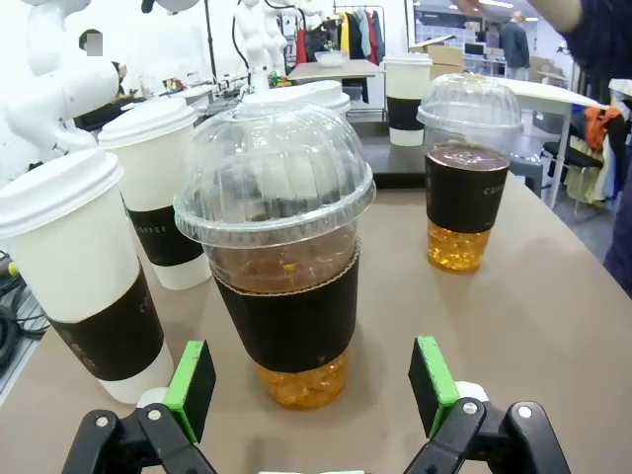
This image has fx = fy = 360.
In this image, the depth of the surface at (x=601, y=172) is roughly 7 ft.
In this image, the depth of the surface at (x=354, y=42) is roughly 12 ft.
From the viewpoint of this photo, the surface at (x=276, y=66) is 8 ft away.
